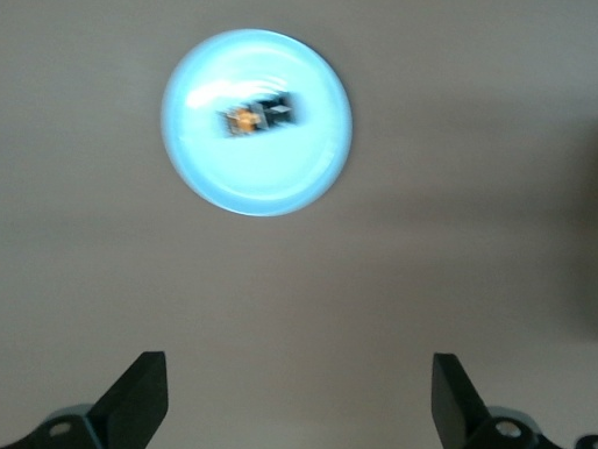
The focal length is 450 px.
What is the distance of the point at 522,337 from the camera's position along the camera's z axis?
51.0 cm

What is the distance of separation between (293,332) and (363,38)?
0.332 meters

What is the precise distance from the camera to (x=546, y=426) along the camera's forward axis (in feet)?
1.768

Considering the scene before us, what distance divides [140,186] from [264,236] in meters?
0.146

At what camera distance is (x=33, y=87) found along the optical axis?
0.482 m

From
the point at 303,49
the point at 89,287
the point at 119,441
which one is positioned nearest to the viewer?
the point at 119,441

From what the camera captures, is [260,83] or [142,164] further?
[142,164]

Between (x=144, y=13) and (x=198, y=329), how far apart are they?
13.75 inches

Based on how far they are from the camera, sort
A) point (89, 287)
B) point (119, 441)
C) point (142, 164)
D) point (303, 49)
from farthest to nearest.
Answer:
point (89, 287), point (142, 164), point (303, 49), point (119, 441)

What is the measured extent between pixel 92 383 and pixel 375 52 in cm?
51.2

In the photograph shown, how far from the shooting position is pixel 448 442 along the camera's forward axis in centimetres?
13.1

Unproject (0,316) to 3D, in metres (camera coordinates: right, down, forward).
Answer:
(-0.355, 0.110, 0.562)

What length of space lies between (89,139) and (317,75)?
0.254m

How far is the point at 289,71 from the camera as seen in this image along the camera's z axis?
44.8 cm

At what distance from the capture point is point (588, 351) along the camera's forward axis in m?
0.507

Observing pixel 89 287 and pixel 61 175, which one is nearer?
pixel 61 175

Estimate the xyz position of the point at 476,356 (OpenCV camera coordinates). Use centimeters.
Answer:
(20.9, 15.5, 52.1)

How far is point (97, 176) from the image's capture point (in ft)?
1.649

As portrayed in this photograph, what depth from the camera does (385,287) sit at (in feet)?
1.667

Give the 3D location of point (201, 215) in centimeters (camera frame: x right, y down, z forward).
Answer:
(-10.6, -1.0, 50.5)

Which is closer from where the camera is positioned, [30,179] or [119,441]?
[119,441]

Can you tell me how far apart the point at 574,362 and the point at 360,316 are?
0.259 meters

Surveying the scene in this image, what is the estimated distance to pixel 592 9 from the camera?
41.0 centimetres
